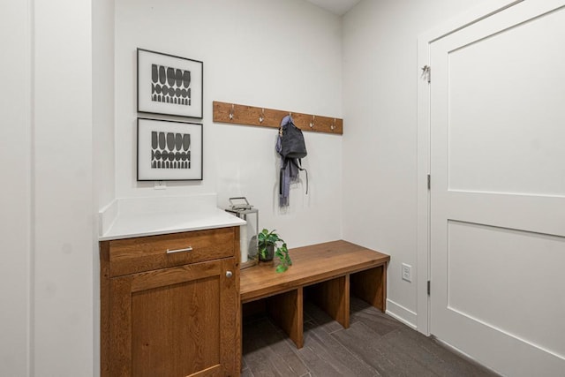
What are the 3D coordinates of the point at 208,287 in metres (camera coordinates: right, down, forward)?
(-0.38, 0.51, 1.25)

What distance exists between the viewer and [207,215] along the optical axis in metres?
1.50

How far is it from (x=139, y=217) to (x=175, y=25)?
131cm

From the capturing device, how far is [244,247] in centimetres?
173

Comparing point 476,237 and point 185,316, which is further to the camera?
point 476,237

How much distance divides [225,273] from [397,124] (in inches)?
64.6

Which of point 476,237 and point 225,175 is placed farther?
point 225,175

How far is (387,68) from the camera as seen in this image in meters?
1.97

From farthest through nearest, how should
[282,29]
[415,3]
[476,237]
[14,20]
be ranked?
[282,29] > [415,3] > [476,237] > [14,20]

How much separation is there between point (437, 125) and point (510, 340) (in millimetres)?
1295

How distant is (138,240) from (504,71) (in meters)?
2.06

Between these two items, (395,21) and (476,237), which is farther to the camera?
(395,21)

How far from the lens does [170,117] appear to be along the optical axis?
164 centimetres

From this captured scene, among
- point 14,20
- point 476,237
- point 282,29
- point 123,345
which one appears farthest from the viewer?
point 282,29

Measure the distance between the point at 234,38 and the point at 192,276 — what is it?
1.73 m

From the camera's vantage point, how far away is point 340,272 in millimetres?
1748

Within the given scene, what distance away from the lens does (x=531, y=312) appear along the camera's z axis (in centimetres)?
126

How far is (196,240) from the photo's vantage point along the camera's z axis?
1.21 metres

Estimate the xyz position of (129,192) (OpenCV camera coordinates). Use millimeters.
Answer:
(-979, 28, 1553)

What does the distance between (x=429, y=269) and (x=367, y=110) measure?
1.36 meters

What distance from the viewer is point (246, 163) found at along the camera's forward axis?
6.38 feet

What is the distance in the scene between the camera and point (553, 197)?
1167 mm

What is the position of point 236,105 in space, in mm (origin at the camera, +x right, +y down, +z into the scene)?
(-356, -637, 1863)
